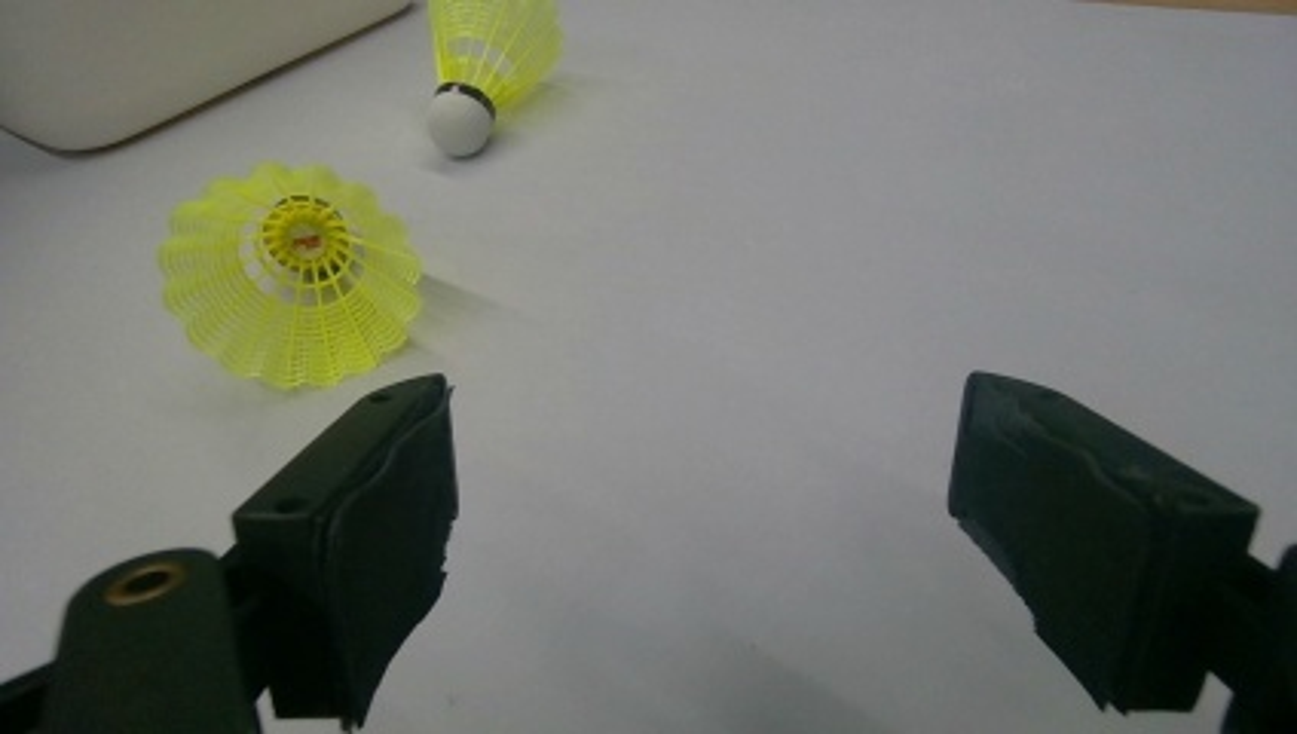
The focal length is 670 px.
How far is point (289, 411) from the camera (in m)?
0.194
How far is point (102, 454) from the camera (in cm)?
18.9
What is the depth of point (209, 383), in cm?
20.5
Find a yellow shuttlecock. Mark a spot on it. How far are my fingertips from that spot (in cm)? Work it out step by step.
Where the fingertips would meet: pixel (700, 405), depth ≈ 11.2 cm
Yellow shuttlecock: pixel (286, 255), depth ≈ 20.9 cm
Ahead = object depth - fingertip depth = 20.9 - 11.2 = 9.7 cm
Right of the fingertips ≈ -12.3 cm
Down from the fingertips ≈ -4.2 cm
Distance = sqrt(ahead^2 + right^2 + down^2) = sqrt(9.7^2 + (-12.3)^2 + (-4.2)^2) = 16.2 cm
